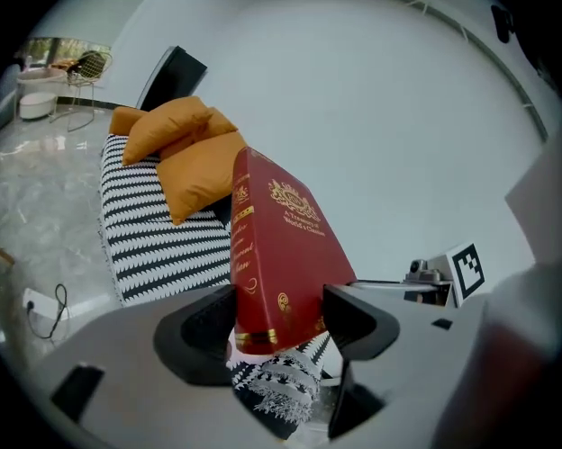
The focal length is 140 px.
Q: what is distance of the book at column 279, row 256 to the camera
A: Roughly 3.8 inches from the viewpoint.
Q: Work out how far point column 302, row 254 is from the camera's viewpoint.
A: Approximately 4.4 inches.
Q: Can you see whether point column 365, row 207 or point column 258, row 287 is farther from the camera?
A: Farther: point column 365, row 207
Q: How far into the scene is point column 282, row 225, counting from the camera?
A: Approximately 4.5 inches.
